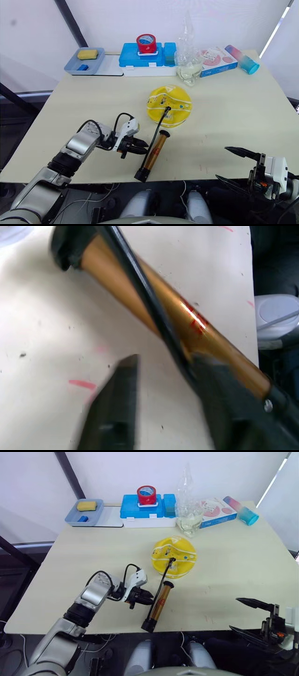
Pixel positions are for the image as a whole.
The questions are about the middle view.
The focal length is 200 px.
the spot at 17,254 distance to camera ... 4.6in.
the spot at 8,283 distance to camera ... 4.3in.
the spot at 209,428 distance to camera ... 2.9in.
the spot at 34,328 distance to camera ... 4.1in.
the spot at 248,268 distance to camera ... 8.4in.
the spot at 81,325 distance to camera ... 4.6in.
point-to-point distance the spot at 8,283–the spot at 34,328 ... 1.2in.
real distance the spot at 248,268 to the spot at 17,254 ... 8.2in.
